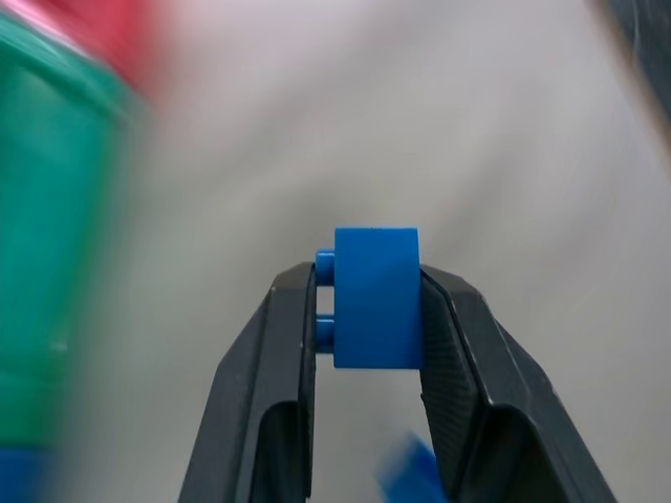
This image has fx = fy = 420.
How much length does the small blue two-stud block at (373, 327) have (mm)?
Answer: approx. 30 mm
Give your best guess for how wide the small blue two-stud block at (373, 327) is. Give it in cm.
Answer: approx. 1.8 cm
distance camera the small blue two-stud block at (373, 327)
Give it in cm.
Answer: approx. 8.6 cm
